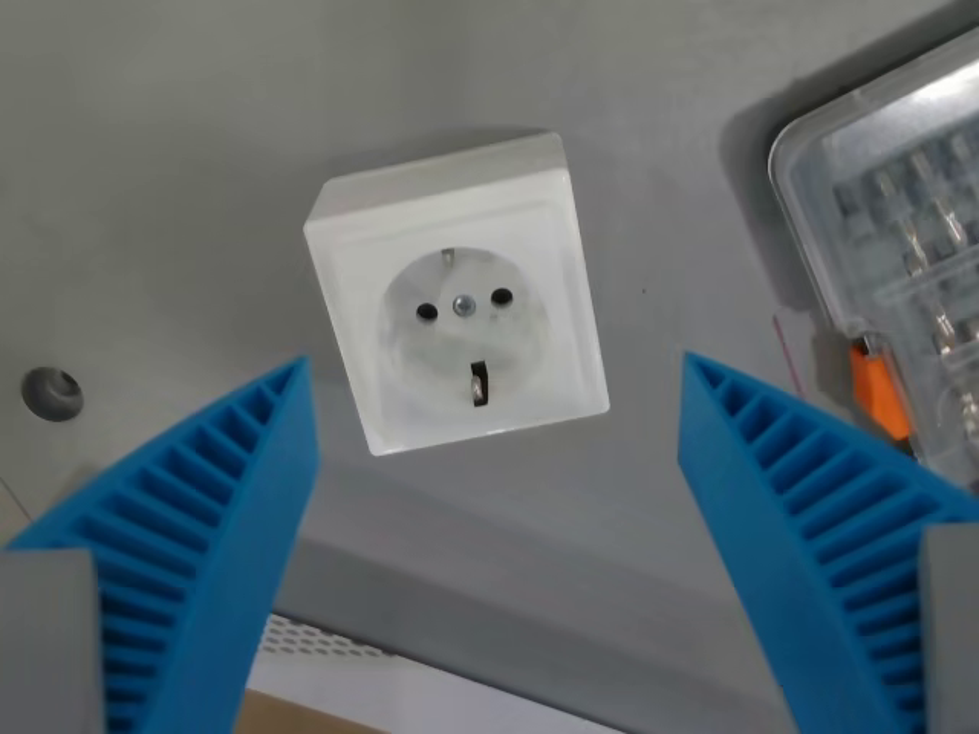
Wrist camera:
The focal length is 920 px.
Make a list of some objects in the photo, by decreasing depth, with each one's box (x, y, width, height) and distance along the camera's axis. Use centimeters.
1. white perforated panel: [260, 615, 133, 47]; 29.4 cm
2. white power socket: [304, 135, 305, 321]; 22.6 cm

